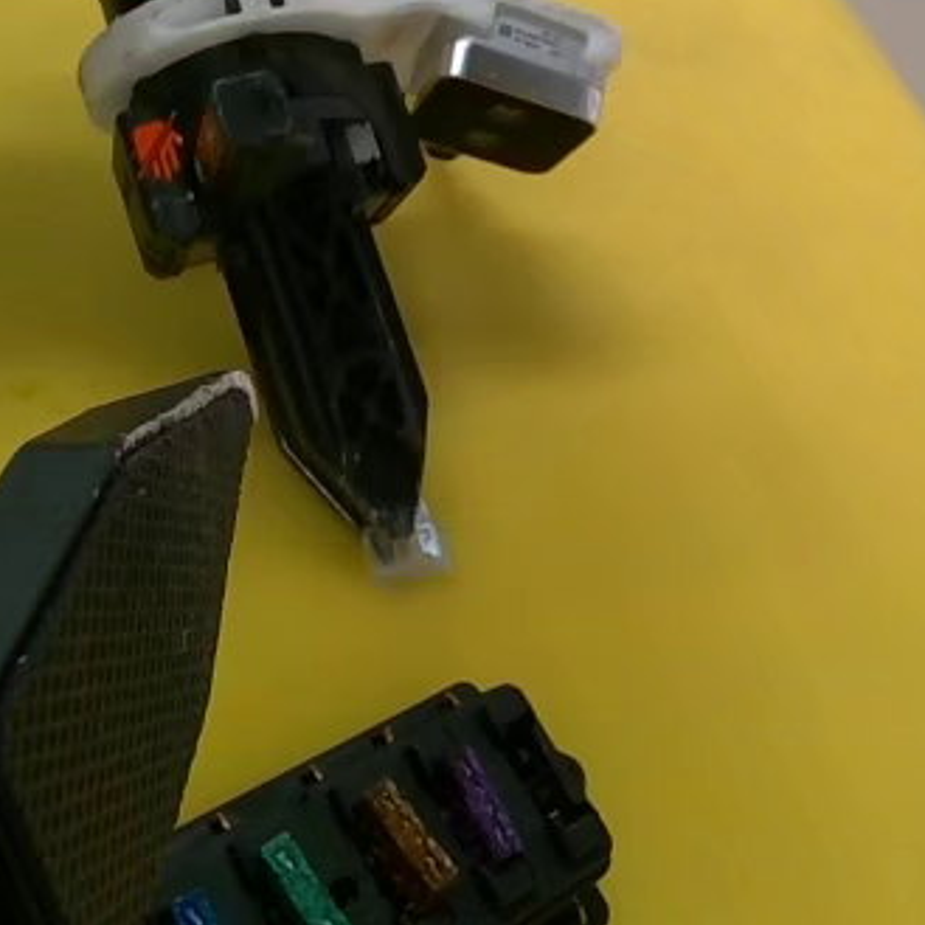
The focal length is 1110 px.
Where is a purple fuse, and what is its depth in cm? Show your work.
Location: (479, 797)
Opposite edges: (457, 751), (507, 858)
Size in the image = sqrt((507 - 457)^2 + (858 - 751)^2) = 118 px
Physical size: about 1.9 cm
Depth = focal length * physical size / size in the image = 1110 * 1.9 / 118 = 17.9 cm
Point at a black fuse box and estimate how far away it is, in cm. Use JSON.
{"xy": [428, 858], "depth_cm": 17.4}
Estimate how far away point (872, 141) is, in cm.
42.2
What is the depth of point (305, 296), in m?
0.221
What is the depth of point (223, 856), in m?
0.173
